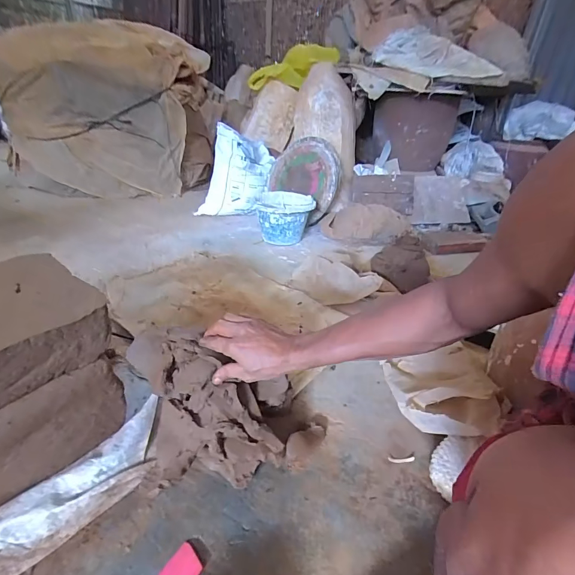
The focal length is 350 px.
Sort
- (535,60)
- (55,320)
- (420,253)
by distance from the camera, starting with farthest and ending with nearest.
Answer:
(535,60) → (420,253) → (55,320)

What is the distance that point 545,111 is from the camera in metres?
1.647

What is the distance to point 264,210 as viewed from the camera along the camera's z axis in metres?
1.314

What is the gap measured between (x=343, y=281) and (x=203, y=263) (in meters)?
0.482

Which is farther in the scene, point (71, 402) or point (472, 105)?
point (472, 105)

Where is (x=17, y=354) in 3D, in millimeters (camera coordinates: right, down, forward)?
(-336, 84, 445)

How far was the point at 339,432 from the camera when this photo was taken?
0.653 metres

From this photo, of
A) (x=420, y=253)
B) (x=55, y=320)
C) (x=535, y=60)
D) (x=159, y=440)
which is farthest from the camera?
(x=535, y=60)

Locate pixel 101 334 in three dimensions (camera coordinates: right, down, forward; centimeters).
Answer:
(-27.3, 7.0, 52.1)

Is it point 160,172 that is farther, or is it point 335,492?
point 160,172

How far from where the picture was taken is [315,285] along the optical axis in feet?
3.611

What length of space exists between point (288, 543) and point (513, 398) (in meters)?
0.489

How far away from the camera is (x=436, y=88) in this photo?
146.2 centimetres

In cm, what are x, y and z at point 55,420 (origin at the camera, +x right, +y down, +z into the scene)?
(-34.1, 19.7, 52.0)

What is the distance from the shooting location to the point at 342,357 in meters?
0.474

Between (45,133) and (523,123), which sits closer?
(523,123)

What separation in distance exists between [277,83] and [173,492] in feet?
6.333

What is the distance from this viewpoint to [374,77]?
5.178ft

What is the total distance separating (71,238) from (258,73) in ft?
4.140

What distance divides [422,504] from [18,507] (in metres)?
0.594

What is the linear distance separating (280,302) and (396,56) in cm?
134.3

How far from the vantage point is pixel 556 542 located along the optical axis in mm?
109

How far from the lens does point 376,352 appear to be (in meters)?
0.459
